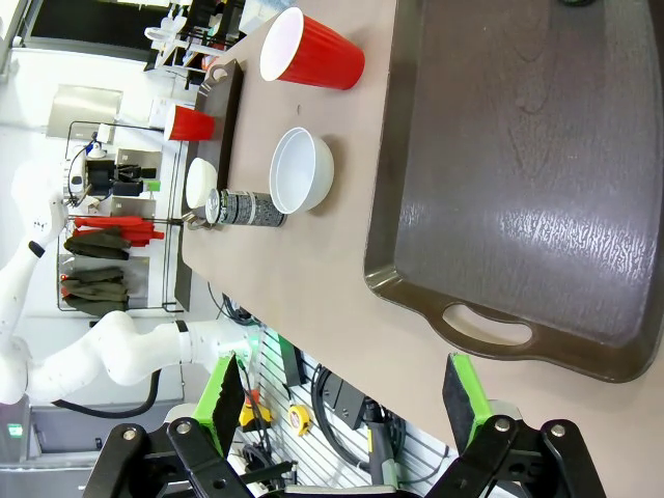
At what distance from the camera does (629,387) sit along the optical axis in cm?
20.0

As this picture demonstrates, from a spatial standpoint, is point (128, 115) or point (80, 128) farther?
point (128, 115)

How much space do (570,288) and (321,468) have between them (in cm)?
69.0

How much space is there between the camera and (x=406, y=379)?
378 millimetres

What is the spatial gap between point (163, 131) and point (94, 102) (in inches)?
33.54

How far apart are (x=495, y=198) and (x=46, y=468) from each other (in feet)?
17.276

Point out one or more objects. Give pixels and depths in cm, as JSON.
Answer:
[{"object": "tray", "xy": [560, 238], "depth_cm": 25.1}]

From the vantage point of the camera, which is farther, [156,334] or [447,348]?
[156,334]

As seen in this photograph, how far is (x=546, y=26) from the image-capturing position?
242 mm

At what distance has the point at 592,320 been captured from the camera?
0.228 metres

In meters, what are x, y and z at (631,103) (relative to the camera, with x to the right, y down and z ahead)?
(0.218, -0.113, 0.195)

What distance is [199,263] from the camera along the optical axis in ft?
3.071

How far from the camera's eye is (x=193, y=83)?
3211mm

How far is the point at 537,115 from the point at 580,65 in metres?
0.059

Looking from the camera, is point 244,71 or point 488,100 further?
point 244,71

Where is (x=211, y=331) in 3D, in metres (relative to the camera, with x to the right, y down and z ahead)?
(-0.320, 0.195, 0.946)

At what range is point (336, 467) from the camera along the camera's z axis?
2.273 feet

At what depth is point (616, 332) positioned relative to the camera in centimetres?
21.2
